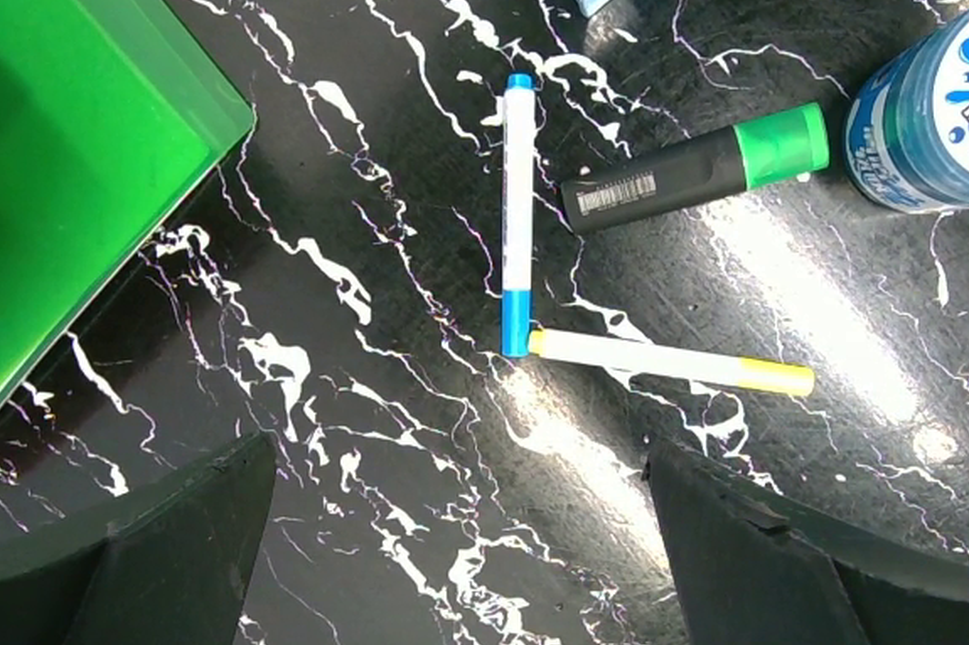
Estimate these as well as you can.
To slide the green cap seen at (x=784, y=143) away from the centre of the photo, which side of it should you push on, left or right?
(1) left (2) right
1

If I poke the green cap seen at (x=784, y=143) on its left side, will it slide toward the centre of the photo?
(1) no (2) yes
1

